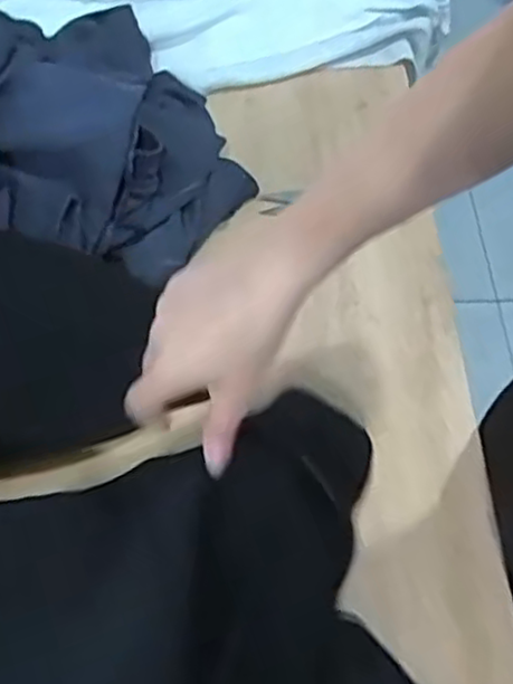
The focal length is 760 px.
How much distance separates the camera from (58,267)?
23.71 inches

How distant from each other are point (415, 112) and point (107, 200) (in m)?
0.318

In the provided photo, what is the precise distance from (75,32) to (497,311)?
1.083 meters

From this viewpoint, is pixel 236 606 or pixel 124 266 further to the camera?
pixel 124 266

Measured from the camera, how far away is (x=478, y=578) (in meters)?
0.534

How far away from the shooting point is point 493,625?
1.709ft

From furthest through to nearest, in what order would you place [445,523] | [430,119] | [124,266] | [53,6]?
1. [53,6]
2. [124,266]
3. [445,523]
4. [430,119]

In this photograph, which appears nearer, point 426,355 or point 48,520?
point 48,520

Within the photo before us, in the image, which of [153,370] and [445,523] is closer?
[153,370]

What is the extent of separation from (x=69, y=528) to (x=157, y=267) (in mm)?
270

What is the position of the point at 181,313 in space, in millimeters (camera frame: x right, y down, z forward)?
(-41, -16, 412)

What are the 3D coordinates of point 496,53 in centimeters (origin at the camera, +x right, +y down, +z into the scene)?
(12.7, -15.3, 39.8)

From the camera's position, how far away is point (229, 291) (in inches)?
15.58

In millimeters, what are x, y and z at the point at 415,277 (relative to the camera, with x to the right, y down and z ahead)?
(140, -58, 677)

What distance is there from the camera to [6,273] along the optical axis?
58.6cm

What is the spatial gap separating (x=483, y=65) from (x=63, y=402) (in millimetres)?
390

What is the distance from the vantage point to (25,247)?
0.589 m

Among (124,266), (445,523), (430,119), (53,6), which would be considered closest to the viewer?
(430,119)

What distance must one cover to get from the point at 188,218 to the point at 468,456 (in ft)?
0.988

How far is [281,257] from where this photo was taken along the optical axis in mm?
390

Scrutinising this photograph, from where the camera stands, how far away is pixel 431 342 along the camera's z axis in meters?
0.635

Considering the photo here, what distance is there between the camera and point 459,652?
0.516m
